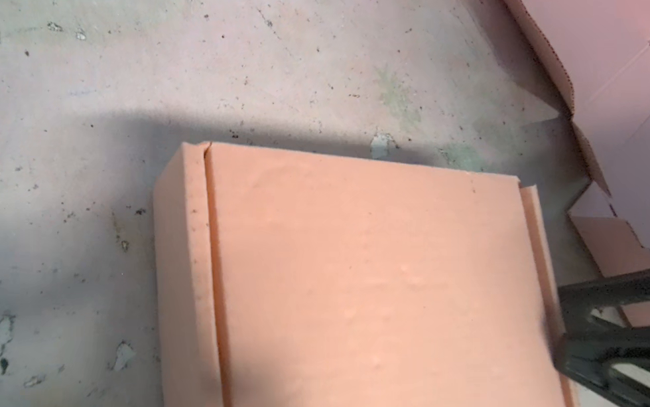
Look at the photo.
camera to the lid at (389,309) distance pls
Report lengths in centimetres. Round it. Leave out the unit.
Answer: 15
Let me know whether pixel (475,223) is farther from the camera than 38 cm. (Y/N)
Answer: N
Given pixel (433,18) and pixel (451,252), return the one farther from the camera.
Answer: pixel (433,18)
